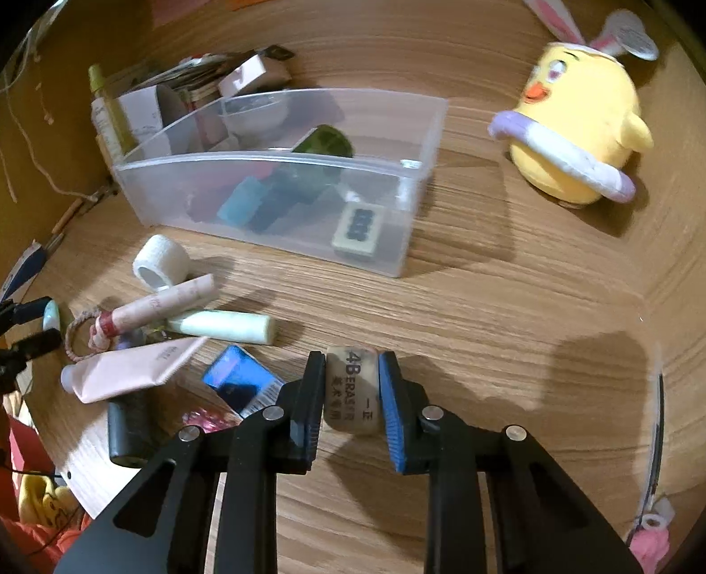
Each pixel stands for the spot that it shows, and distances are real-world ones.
The direct distance between pixel (226, 289) and pixel (314, 105) works out to 7.9 inches.
The distance between the lens and pixel (504, 364) is 5.0 inches.
By my estimate, pixel (141, 258) is 5.4 inches from the camera.
When pixel (229, 345) and pixel (418, 469) are compared by camera distance, the farther is pixel (229, 345).
